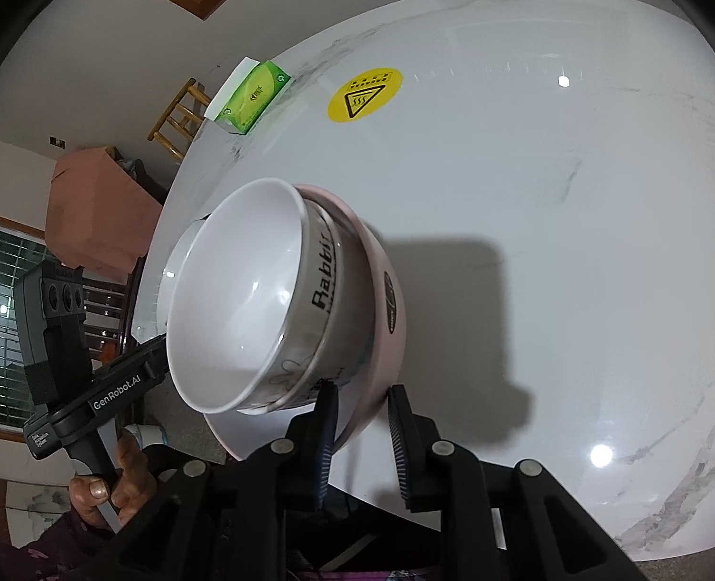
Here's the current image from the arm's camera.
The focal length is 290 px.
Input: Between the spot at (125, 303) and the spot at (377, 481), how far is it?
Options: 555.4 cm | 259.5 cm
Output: 259.5 cm
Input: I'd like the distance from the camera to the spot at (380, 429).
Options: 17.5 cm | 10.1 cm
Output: 17.5 cm
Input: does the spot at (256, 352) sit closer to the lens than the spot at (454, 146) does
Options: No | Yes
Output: Yes
